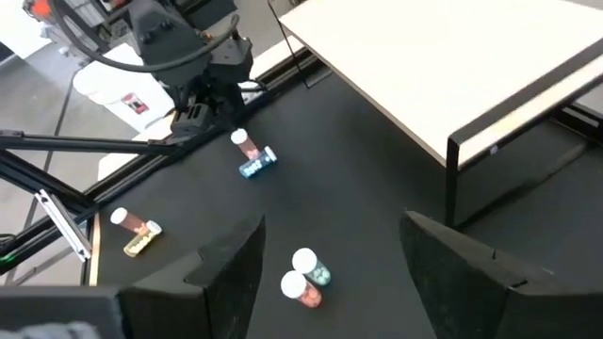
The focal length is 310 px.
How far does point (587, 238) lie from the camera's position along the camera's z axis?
0.293m

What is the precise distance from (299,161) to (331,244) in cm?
15.9

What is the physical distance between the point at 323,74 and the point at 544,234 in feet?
1.469

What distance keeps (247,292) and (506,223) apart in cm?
34.2

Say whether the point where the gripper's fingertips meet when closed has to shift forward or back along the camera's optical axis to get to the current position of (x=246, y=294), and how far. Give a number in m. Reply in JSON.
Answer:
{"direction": "back", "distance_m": 0.027}

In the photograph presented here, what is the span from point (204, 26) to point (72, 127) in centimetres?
171.6

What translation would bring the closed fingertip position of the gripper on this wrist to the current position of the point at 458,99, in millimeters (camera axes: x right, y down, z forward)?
(127, -82, 157)

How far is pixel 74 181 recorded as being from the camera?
2238mm

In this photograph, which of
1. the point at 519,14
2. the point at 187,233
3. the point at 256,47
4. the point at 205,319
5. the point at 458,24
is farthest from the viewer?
the point at 256,47

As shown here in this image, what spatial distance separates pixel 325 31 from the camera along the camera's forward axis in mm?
418

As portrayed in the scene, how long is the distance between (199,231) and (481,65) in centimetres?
44.3

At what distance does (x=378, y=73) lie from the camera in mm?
327

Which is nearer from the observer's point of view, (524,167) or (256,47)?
(524,167)

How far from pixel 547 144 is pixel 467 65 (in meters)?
0.172

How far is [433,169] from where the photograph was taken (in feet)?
1.314

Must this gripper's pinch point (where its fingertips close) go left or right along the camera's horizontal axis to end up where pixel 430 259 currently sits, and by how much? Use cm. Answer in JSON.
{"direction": "right", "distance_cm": 2.5}

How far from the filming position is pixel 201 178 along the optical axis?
1.863 feet

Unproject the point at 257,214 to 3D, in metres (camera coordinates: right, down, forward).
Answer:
(-0.070, 0.066, 0.468)

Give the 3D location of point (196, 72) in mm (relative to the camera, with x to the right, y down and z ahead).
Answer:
(-118, -109, 336)

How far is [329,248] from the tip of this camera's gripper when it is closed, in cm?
29.4

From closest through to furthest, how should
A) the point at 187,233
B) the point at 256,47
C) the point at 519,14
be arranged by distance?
the point at 519,14
the point at 187,233
the point at 256,47

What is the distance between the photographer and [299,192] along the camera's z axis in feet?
1.518

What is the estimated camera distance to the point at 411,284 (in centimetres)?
33.0

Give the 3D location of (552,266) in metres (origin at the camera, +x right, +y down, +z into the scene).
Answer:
(0.242, 0.092, 0.291)

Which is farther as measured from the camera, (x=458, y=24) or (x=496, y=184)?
(x=496, y=184)

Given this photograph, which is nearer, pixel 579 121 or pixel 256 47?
pixel 579 121

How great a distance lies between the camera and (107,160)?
28.74 inches
